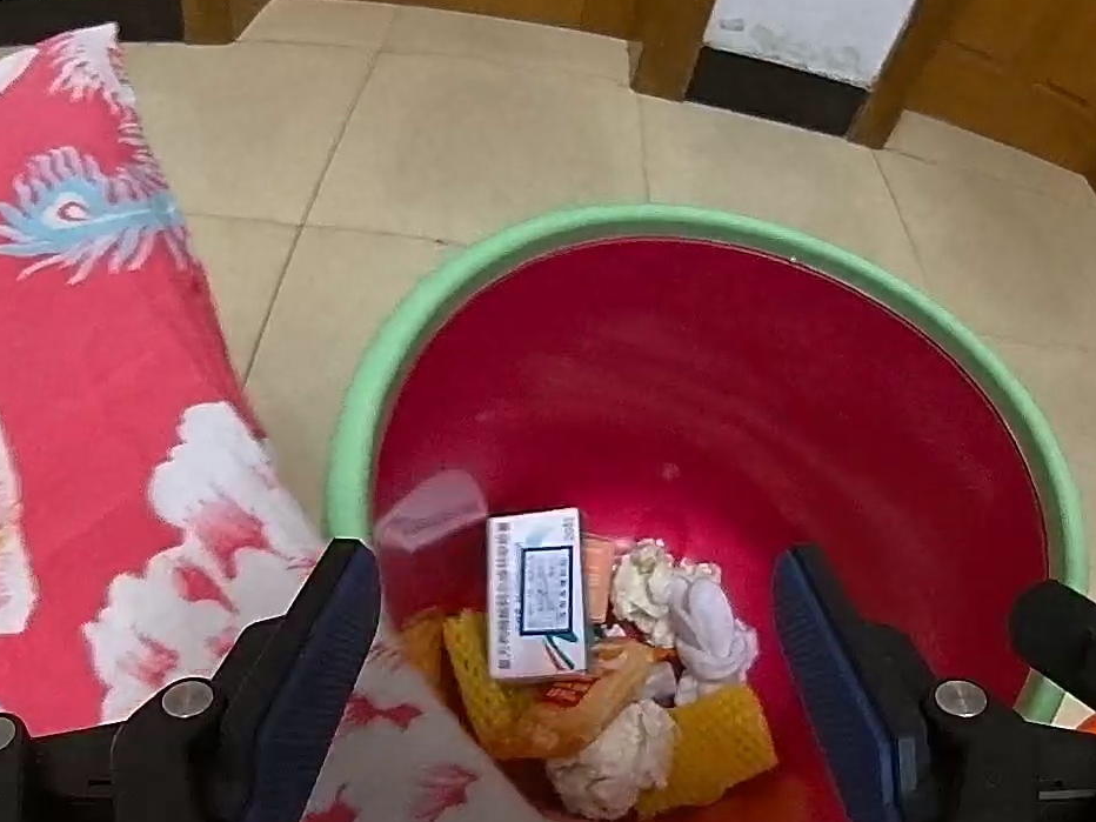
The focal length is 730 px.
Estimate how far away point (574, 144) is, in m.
1.176
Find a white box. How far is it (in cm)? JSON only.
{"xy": [532, 592], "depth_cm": 35.8}
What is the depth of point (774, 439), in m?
0.355
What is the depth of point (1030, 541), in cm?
21.9
